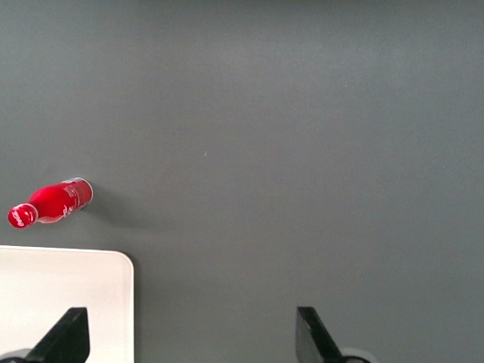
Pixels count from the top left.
Q: If the gripper moves 0.64 m in the direction it points, is it still short of the coke bottle, or not? Write 1 for yes and 0 for no.
A: 0
